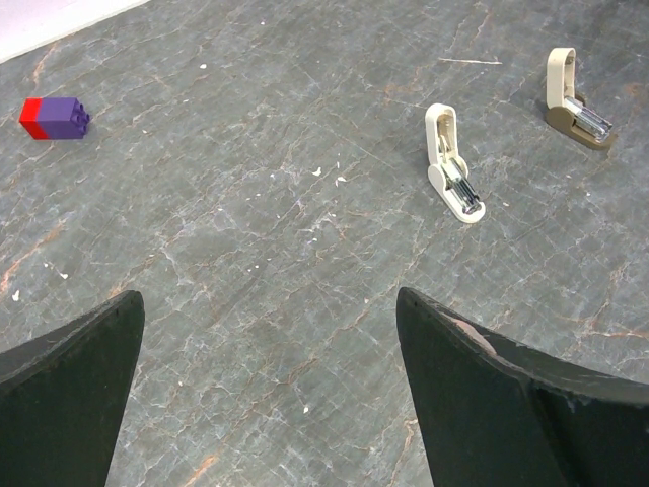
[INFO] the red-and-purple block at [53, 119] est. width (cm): 4.4
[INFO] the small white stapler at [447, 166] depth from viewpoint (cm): 41.2
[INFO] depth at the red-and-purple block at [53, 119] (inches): 18.1
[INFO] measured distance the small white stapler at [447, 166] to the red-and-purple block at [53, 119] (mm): 403
